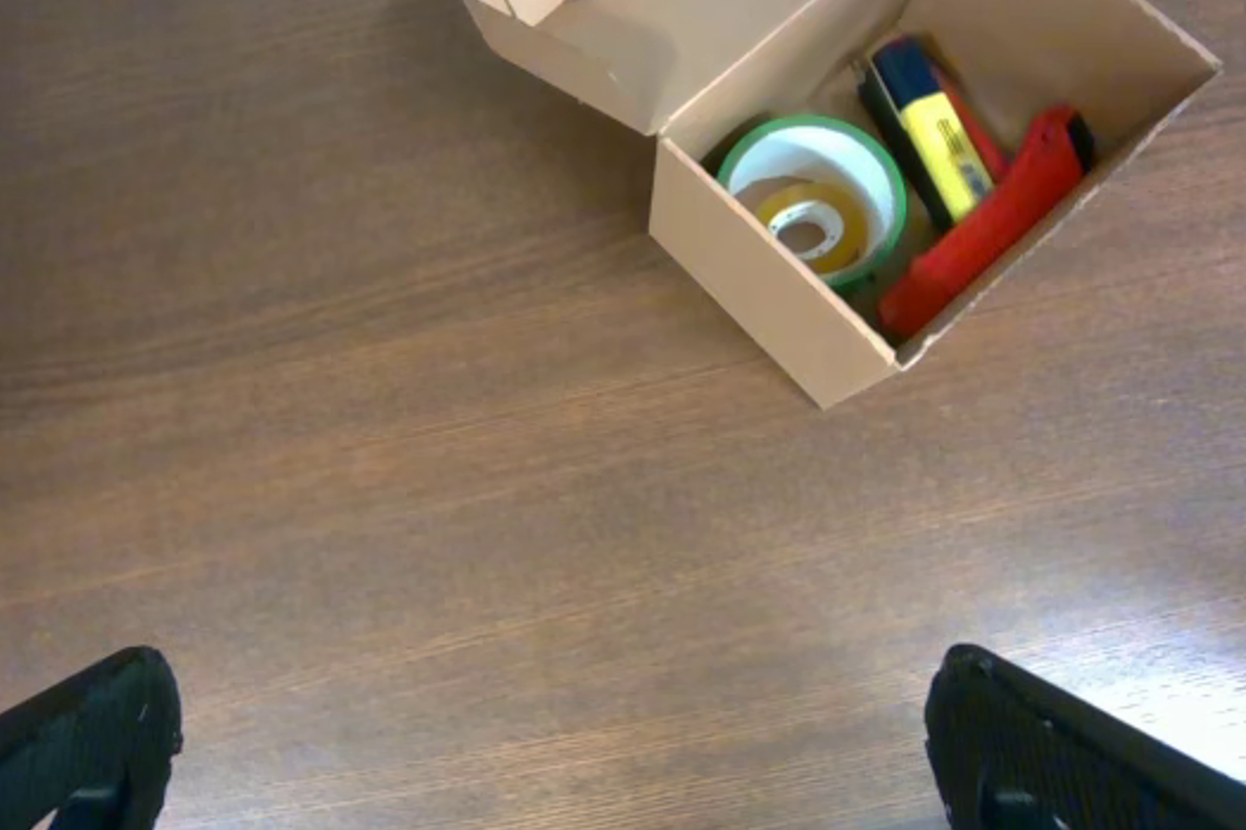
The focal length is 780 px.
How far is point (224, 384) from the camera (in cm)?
42.4
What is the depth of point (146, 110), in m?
0.460
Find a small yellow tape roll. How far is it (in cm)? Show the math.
Location: (821, 205)
Edge pixels: (786, 188), (857, 259)
Apparent size = √((857 − 786)² + (259 − 188)²) = 100 px
True size ≈ 5.3 cm
Depth = focal length × true size ÷ apparent size = 780 × 5.3 ÷ 100 = 41.3 cm
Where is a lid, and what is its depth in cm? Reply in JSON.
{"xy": [631, 41], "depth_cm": 33.8}
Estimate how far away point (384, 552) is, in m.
0.402
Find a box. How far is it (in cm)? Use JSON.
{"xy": [688, 55], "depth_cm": 32.8}
